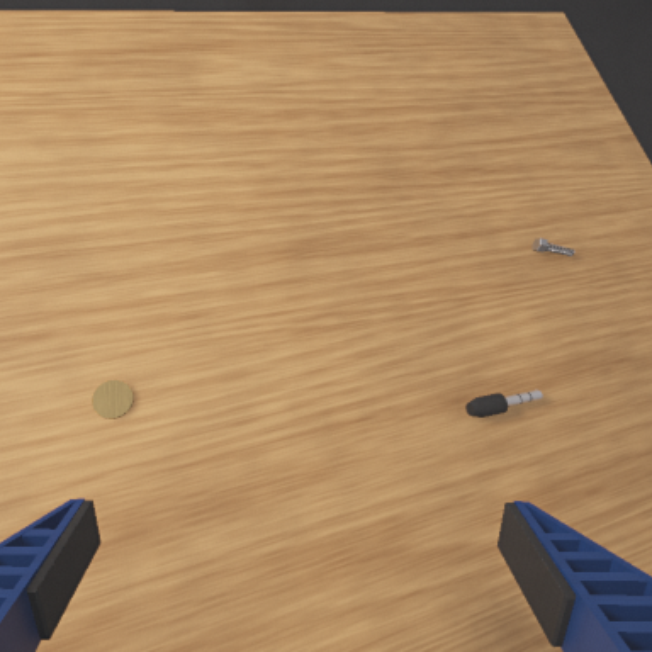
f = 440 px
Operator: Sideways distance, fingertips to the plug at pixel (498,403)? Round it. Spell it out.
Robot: five inches right
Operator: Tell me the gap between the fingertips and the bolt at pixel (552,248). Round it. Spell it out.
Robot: twelve inches
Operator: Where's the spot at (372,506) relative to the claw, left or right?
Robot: right
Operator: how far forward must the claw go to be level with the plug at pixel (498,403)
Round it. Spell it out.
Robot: six inches
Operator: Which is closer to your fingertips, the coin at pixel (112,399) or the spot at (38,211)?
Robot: the coin at pixel (112,399)
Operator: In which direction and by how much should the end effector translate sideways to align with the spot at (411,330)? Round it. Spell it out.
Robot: three inches right
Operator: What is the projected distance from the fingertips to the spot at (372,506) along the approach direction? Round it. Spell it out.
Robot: four inches
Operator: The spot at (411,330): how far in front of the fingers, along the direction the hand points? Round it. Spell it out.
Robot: seven inches
